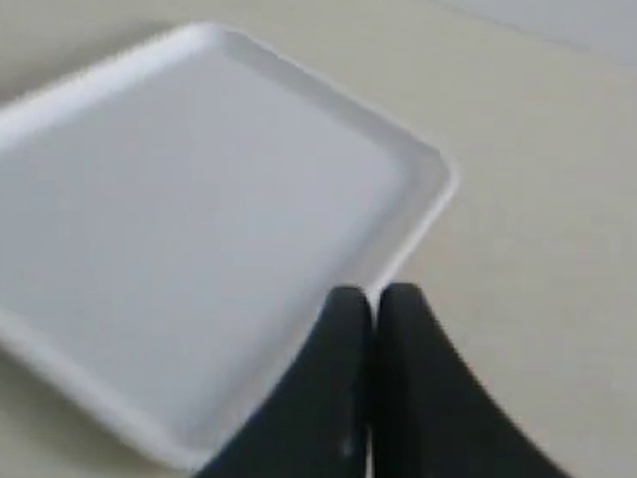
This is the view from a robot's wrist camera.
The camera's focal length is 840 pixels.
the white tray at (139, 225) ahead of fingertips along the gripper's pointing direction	24.1 cm
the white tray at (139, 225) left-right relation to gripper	left
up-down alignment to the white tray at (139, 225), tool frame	10.6 cm down
